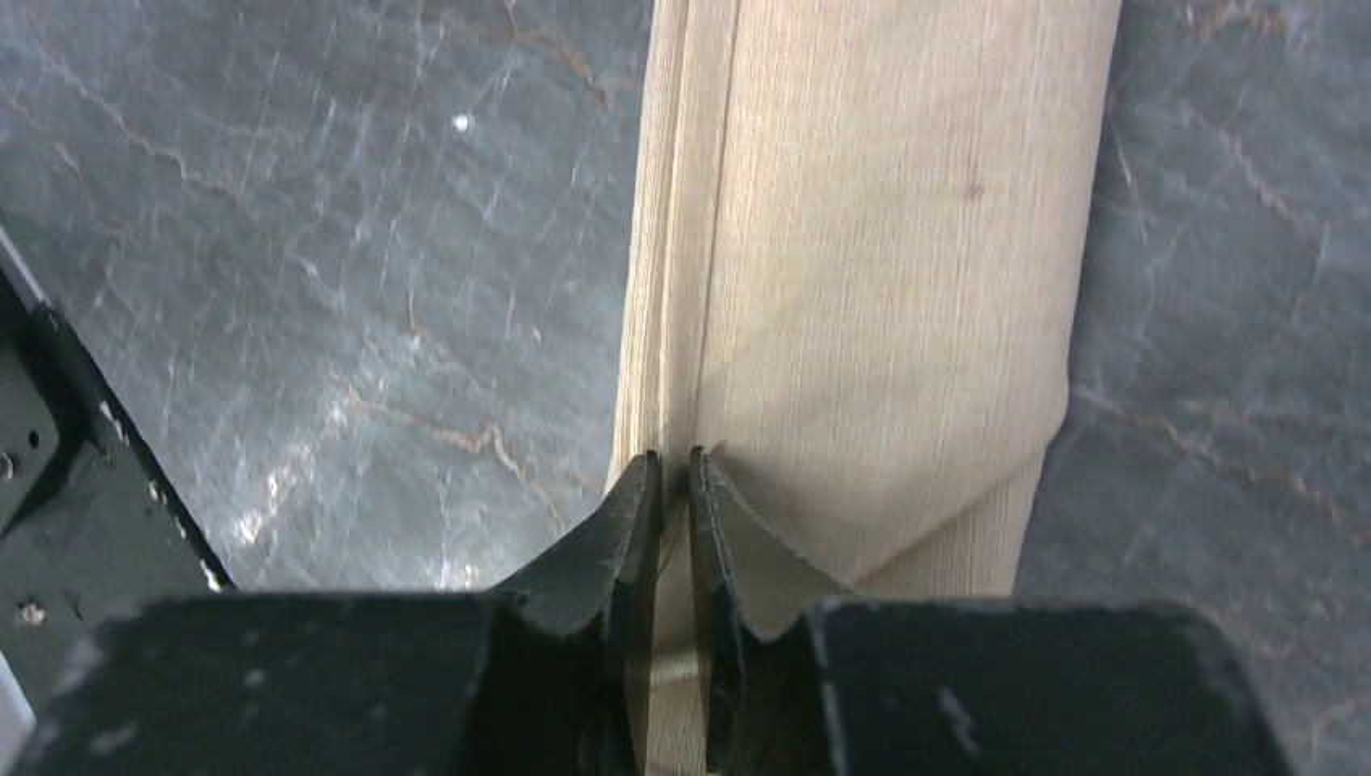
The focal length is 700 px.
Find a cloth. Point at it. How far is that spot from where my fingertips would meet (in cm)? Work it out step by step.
Where the fingertips would meet: at (674, 469), depth ≈ 15.0 cm
Cloth: at (869, 144), depth ≈ 13.6 cm
Forward = object depth − fingertip depth = 13.6 − 15.0 = -1.4 cm
Right of the fingertips ≈ 3.8 cm
Down from the fingertips ≈ -6.5 cm
Distance = √(forward² + right² + down²) = √((-1.4)² + 3.8² + (-6.5)²) = 7.7 cm
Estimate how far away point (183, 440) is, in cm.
22.7
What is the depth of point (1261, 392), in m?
0.120
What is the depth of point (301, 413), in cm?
20.6
